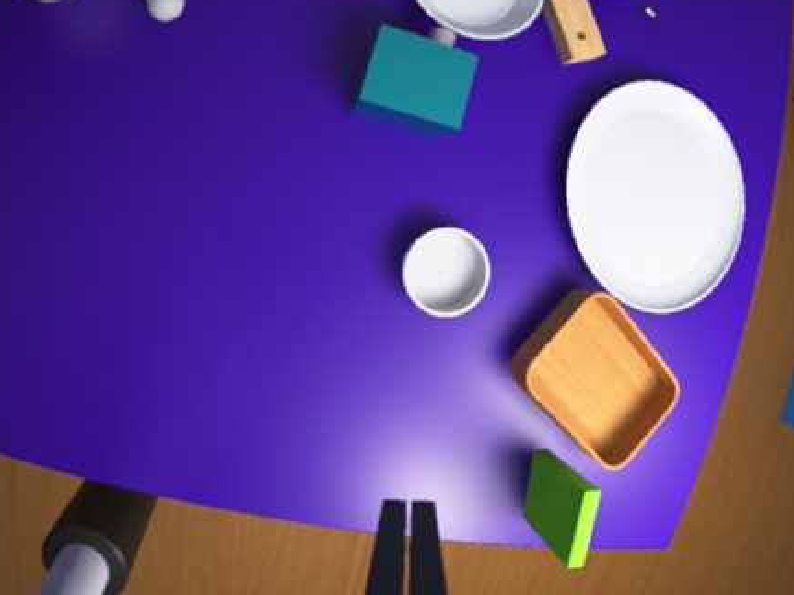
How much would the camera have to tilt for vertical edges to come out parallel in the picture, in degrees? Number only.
76

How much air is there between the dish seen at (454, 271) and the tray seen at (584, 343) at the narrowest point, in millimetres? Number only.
70

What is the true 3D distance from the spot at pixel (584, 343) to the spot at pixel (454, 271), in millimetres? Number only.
153

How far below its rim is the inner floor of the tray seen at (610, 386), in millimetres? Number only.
33

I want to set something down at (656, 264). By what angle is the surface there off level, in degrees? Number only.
0

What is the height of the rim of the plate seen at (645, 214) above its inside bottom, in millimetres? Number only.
16

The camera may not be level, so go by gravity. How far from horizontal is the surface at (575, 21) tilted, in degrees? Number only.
1

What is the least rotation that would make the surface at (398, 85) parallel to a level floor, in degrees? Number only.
0

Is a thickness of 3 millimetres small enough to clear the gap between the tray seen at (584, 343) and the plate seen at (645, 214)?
yes

